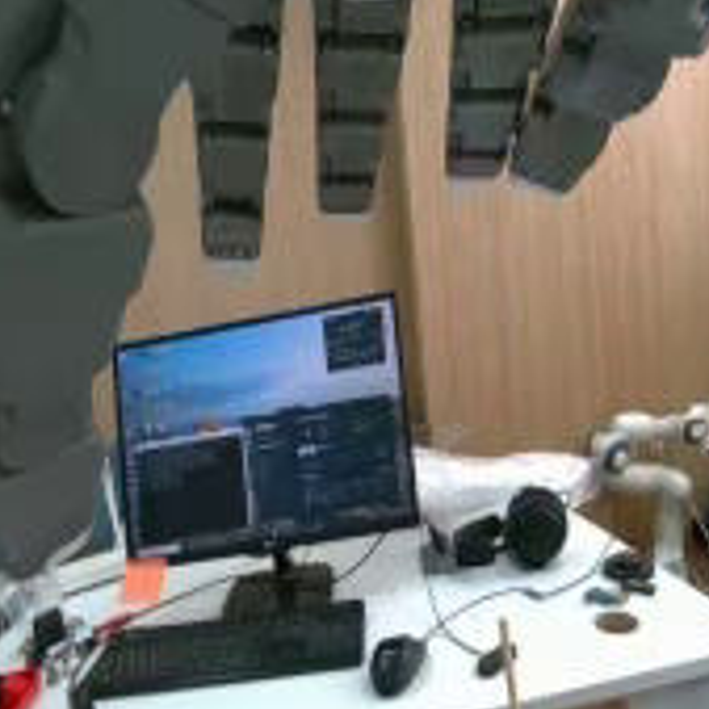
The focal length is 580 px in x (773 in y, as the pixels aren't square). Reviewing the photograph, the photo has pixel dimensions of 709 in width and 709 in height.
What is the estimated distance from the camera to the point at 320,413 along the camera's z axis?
3.385 feet

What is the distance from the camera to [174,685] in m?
0.81

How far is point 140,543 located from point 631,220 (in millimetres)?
2461

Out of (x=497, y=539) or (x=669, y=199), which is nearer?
(x=497, y=539)

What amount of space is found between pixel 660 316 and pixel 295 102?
6.091 ft

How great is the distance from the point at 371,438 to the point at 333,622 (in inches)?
9.89

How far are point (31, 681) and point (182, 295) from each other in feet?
6.30

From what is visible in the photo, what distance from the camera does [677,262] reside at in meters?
2.74

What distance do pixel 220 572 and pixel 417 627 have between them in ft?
1.59

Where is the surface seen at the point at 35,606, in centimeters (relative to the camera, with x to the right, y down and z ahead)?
(-59.6, 35.5, 103.1)

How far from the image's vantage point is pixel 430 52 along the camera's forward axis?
2526 mm

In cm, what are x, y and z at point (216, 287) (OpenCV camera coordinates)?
(-64.5, -23.3, 266.4)

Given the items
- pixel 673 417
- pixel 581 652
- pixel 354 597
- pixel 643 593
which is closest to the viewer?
pixel 581 652

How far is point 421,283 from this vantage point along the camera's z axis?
2.50 metres

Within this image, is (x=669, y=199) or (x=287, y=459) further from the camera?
(x=669, y=199)

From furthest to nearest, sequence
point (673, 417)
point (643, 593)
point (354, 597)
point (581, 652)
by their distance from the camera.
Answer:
point (673, 417), point (354, 597), point (643, 593), point (581, 652)

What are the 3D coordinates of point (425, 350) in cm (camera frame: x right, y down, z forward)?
(30.6, -1.1, 251.0)

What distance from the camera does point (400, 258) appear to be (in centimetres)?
275.4

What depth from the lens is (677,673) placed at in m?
0.71

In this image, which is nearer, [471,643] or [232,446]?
[471,643]

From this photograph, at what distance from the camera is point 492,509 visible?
1.11 metres

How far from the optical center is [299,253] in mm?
2702

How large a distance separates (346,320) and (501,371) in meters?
1.66
